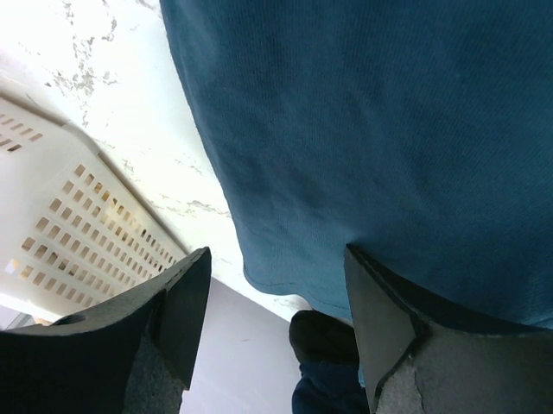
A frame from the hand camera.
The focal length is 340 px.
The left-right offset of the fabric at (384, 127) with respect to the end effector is 0.03 meters right.
